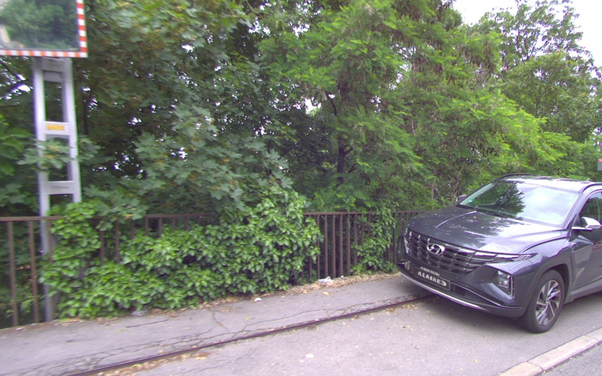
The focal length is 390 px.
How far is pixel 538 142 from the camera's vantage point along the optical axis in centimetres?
1117

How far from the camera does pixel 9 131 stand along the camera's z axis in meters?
4.27

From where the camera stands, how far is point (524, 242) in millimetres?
3987

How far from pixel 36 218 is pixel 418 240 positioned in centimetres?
403

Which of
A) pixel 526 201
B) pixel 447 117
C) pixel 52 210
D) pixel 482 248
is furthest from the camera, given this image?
pixel 447 117

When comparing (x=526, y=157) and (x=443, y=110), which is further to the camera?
(x=526, y=157)

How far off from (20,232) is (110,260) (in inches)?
41.4

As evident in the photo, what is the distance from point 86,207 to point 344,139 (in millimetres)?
3457

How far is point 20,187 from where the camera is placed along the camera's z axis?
4.47 m

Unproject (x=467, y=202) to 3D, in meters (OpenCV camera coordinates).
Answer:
(2.48, 0.21, 5.76)

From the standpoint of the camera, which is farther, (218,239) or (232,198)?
(232,198)

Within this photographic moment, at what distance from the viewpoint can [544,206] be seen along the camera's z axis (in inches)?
264

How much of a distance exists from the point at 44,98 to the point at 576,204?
20.4 ft

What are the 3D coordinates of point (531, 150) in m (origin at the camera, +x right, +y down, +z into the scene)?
(6.17, -0.98, 10.33)

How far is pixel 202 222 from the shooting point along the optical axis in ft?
15.7

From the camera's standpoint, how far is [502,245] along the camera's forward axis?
4016 millimetres

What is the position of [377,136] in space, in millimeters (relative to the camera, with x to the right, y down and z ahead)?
(1131, -724, 5762)

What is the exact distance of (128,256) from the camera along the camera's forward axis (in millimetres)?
4001

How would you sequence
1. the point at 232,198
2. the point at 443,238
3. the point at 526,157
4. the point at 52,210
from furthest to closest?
the point at 526,157 → the point at 232,198 → the point at 443,238 → the point at 52,210

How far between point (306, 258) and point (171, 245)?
596 cm

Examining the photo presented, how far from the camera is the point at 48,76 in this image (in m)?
4.33

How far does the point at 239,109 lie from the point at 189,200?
3761 millimetres

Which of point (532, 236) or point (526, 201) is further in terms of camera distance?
point (526, 201)
